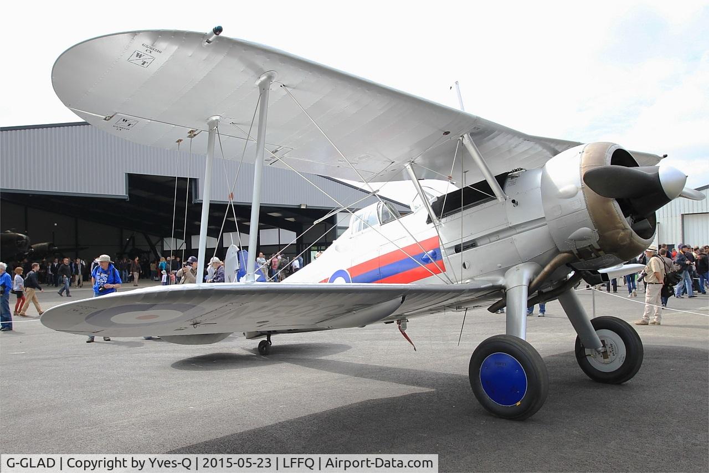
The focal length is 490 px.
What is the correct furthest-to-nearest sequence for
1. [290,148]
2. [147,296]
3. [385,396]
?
1. [290,148]
2. [385,396]
3. [147,296]

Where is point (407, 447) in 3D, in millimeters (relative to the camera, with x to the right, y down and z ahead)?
(375, 1499, 3502)

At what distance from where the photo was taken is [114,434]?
398cm

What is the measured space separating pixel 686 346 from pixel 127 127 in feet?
26.2

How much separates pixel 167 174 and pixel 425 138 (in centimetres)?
2433

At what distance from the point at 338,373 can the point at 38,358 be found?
4.91m

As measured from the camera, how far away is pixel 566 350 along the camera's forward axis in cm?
719

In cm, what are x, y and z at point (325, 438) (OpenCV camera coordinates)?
(-22, 153, 374)

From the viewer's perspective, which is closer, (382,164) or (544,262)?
(544,262)

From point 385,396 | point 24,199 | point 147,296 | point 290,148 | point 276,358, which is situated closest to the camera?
point 147,296

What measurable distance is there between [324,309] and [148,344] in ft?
20.6

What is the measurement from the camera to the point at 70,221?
132ft

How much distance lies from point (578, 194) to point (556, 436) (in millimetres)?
1976

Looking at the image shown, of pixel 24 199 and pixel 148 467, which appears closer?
pixel 148 467

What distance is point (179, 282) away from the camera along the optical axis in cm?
1498

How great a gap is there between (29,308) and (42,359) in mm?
10098

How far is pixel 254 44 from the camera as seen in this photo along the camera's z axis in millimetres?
3693

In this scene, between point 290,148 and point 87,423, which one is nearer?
point 87,423

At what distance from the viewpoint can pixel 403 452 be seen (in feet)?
11.2

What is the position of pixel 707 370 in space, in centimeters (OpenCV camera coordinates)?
(402, 153, 562)

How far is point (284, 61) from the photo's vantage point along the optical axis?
3.93m

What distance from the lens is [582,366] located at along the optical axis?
5418 millimetres

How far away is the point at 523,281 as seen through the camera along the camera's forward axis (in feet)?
14.7
